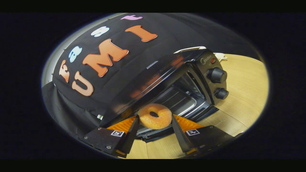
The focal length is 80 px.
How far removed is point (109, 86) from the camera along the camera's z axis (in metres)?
0.710

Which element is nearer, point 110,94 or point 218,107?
point 218,107

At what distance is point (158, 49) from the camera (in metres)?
0.653

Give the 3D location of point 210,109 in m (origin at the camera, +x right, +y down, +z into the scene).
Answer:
(0.156, 0.066, 0.170)

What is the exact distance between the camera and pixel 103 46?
0.509 metres

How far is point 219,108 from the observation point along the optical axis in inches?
6.06

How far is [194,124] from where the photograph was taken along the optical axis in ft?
0.310

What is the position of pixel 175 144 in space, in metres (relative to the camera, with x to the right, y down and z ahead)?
(0.062, 0.186, 0.166)

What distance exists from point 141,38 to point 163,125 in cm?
77.4

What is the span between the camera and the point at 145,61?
68.4 cm

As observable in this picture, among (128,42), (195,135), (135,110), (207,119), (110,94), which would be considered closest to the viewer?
(195,135)

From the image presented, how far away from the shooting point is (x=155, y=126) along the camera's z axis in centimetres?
12.1

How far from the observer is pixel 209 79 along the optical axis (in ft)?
0.353

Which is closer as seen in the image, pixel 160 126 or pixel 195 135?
pixel 195 135

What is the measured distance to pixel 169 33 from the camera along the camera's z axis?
58.3 centimetres

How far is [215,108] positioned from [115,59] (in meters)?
0.795

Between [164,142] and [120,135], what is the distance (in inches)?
7.96

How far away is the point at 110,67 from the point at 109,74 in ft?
0.259

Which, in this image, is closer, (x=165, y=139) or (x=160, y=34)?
(x=165, y=139)

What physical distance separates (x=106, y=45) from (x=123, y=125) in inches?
31.19

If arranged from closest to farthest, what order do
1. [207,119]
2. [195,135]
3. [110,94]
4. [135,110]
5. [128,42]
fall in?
[195,135] < [135,110] < [207,119] < [128,42] < [110,94]

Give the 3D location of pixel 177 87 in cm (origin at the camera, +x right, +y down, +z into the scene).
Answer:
(7.7, -0.6, 25.7)

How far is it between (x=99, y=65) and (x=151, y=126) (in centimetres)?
79.4
